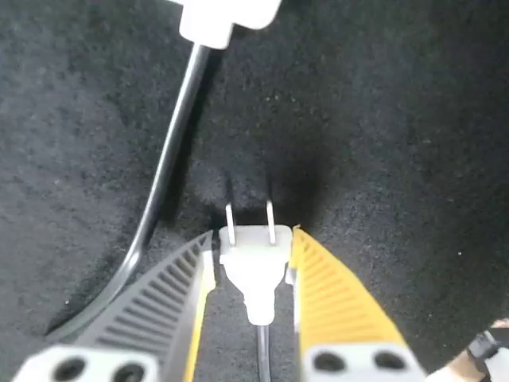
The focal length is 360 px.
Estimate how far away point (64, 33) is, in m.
0.095
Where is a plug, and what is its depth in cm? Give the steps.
Pixel: (252, 267)
Edges: (255, 225), (257, 326)
Span in the image = sqrt((257 - 255)^2 + (326 - 225)^2) = 101 px
Actual span ≈ 3.4 cm
Depth = focal length * actual span / span in the image = 360 * 3.4 / 101 = 12.1 cm
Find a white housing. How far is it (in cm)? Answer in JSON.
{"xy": [228, 18], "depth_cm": 8.4}
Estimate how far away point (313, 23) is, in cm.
9.5
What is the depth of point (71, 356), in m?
0.072
